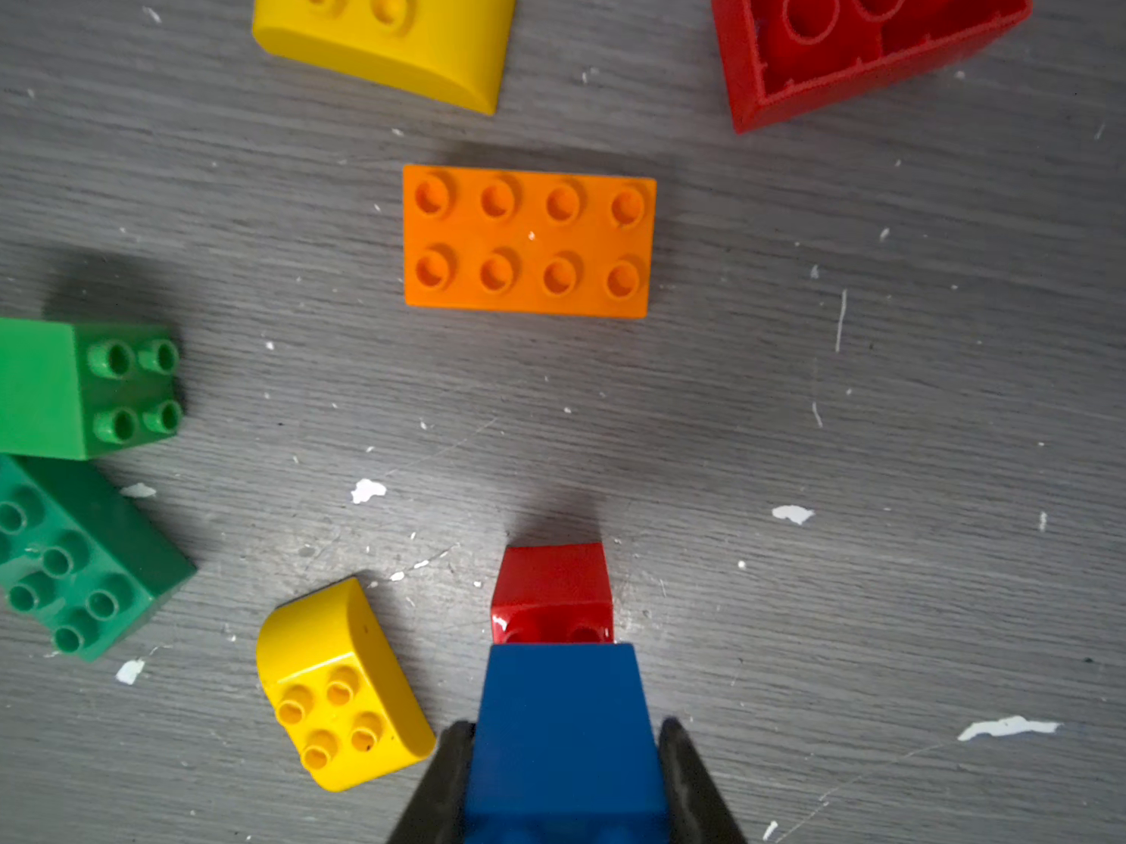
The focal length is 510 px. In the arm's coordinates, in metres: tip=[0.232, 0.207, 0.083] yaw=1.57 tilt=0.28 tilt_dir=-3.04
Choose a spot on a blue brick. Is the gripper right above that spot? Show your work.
Blue brick: at (563, 687)
Where the gripper would land: (573, 745)
Gap right in the image ≈ -0.002 m
Gap up in the image ≈ 0.010 m
Image right, in the arm's axes = (cos(yaw), sin(yaw)) = (cos(1.57), sin(1.57)) = (0.001, 1.000)
Image up, in the arm's axes = (-sin(yaw), cos(yaw)) = (-1.000, 0.001)
Move = gap right × image right + gap up × image up = -0.002 × (0.001, 1.000) + 0.010 × (-1.000, 0.001) = (-0.010, -0.002) m
New position = tip + move = (0.232, 0.207) + (-0.010, -0.002) = (0.222, 0.205) m
Length of the move = √((-0.010)² + (-0.002)²) = 0.010 m
Lined up (within 0.02 m)? 0.010 < 0.02, so yes
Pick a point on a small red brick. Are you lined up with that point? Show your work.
Small red brick: at (553, 583)
Where the gripper would land: (573, 745)
Gap right in the image ≈ -0.007 m
Gap up in the image ≈ 0.010 m
Image right, in the arm's axes = (cos(yaw), sin(yaw)) = (cos(1.57), sin(1.57)) = (0.001, 1.000)
Image up, in the arm's axes = (-sin(yaw), cos(yaw)) = (-1.000, 0.001)
Move = gap right × image right + gap up × image up = -0.007 × (0.001, 1.000) + 0.010 × (-1.000, 0.001) = (-0.010, -0.007) m
New position = tip + move = (0.232, 0.207) + (-0.010, -0.007) = (0.222, 0.200) m
Length of the move = √((-0.010)² + (-0.007)²) = 0.012 m
Lined up (within 0.02 m)? 0.012 < 0.02, so yes
